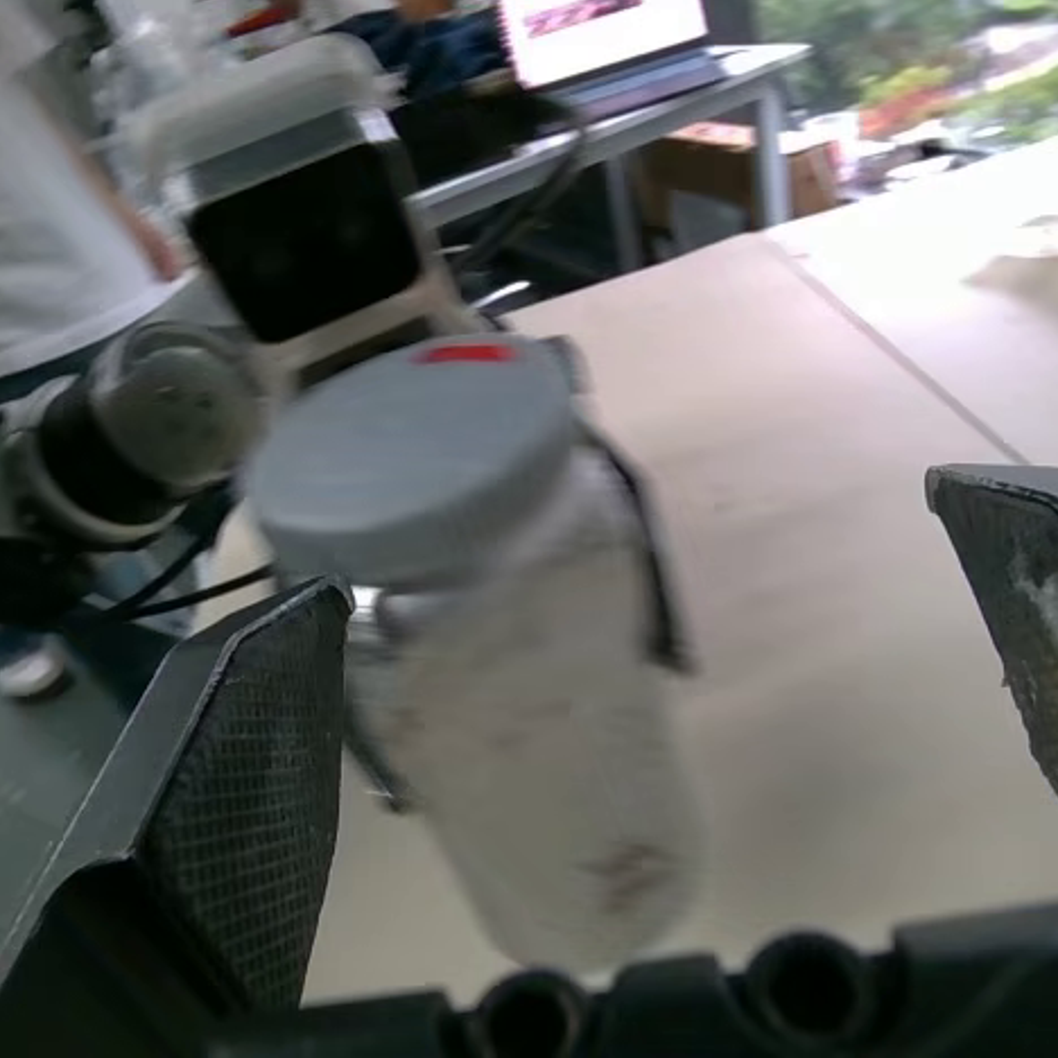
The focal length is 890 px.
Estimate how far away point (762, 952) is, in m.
0.052
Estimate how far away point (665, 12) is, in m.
1.272
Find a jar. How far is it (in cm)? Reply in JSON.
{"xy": [514, 717], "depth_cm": 12.9}
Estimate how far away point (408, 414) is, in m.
0.128
